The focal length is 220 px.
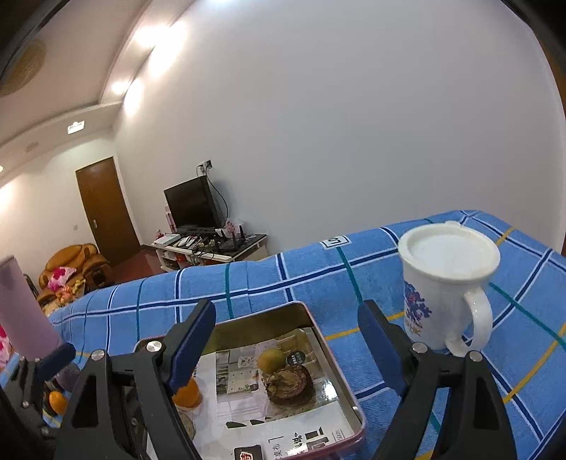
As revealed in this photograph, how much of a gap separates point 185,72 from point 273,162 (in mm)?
1329

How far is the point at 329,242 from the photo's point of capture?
28.9 centimetres

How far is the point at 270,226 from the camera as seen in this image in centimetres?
154.8

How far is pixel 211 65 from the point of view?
1.189 metres

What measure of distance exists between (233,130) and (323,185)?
30.51 inches

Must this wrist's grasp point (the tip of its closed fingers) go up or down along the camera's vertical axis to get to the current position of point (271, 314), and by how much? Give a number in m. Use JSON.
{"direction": "down", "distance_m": 0.036}

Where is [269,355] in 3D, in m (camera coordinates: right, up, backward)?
(-0.015, -0.103, -0.183)

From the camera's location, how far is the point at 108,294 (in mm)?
289

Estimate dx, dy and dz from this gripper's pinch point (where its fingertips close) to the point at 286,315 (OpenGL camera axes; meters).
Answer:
(-0.001, -0.039, -0.091)

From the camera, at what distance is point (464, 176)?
28.11 inches

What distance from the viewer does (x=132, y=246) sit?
3.621 metres

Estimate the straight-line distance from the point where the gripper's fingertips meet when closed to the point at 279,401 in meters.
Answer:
0.091

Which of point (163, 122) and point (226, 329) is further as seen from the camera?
point (163, 122)

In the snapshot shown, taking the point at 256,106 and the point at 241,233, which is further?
the point at 241,233

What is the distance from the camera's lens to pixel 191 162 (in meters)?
1.772

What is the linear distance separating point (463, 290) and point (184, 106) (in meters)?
2.172

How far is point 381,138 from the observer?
0.887 m

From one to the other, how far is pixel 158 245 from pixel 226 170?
1176mm

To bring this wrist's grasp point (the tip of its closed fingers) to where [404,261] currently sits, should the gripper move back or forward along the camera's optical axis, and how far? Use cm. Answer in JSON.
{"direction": "forward", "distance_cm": 2.7}

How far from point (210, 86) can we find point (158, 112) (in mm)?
1004

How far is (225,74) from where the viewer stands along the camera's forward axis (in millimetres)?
1171

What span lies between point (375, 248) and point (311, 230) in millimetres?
1103

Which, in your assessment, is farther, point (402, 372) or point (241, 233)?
point (241, 233)

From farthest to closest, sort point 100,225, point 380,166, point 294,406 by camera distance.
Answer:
1. point 100,225
2. point 380,166
3. point 294,406

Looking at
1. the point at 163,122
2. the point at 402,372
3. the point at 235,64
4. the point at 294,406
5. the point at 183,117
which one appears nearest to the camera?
the point at 402,372

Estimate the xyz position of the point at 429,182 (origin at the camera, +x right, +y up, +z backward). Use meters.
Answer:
(0.685, 0.294, -0.839)

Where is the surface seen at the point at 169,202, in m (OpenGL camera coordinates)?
(-1.200, 0.432, -1.999)
